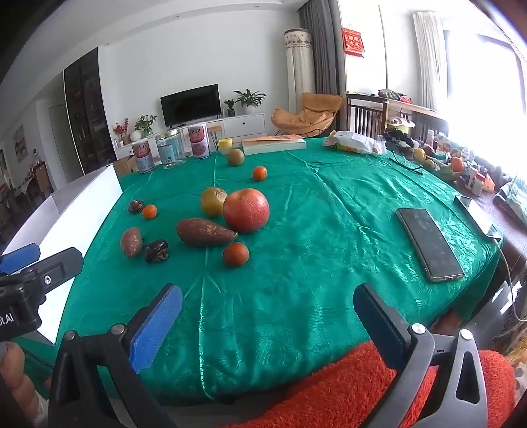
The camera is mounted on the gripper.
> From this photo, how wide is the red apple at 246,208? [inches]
The red apple at 246,208: about 2.6 in.
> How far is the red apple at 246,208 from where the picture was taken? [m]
The red apple at 246,208 sits about 0.270 m away.
